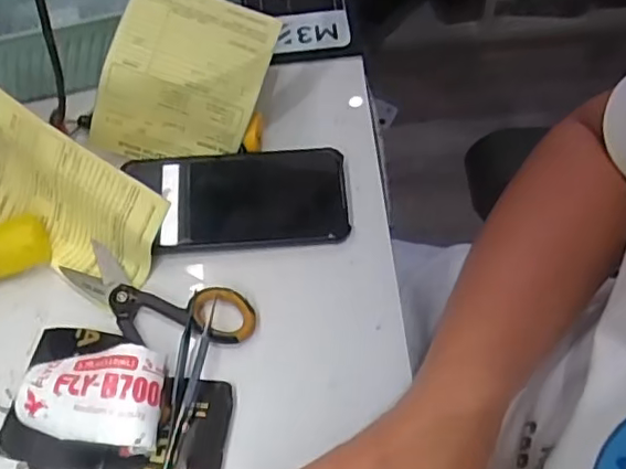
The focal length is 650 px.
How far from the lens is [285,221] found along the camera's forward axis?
0.467 m

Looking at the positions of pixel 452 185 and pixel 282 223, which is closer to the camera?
pixel 282 223

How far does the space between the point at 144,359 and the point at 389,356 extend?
0.156 m

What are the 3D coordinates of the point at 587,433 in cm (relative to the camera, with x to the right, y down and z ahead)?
(14.7, 10.6, 34.6)

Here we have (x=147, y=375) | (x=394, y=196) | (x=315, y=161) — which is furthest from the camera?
(x=394, y=196)

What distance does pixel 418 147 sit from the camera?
146.4cm

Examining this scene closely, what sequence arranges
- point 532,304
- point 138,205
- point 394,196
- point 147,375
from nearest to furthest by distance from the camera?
1. point 532,304
2. point 147,375
3. point 138,205
4. point 394,196

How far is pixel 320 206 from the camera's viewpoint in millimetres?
471

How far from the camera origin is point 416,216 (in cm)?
137.9

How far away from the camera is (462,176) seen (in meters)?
1.415

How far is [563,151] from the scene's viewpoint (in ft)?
1.389

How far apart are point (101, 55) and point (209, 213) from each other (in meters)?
0.169

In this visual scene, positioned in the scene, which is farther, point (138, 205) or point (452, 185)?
point (452, 185)

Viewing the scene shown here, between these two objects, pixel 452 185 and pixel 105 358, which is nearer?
pixel 105 358

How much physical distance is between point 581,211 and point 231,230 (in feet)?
0.752

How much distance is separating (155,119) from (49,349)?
17.8 centimetres

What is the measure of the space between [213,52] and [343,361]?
0.236 meters

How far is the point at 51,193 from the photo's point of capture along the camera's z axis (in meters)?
0.458

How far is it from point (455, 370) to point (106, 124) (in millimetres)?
312

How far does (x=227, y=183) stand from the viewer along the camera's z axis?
477mm

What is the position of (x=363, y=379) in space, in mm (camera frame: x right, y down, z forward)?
(33, 94, 420)

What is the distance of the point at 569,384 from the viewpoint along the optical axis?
388 millimetres

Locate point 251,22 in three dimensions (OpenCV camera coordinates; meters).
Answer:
(-0.046, -0.157, 0.491)
